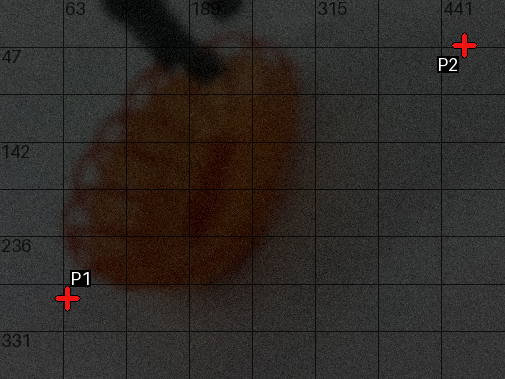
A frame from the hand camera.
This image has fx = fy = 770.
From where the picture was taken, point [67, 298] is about 46.8 cm away.
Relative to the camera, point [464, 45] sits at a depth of 45.9 cm.
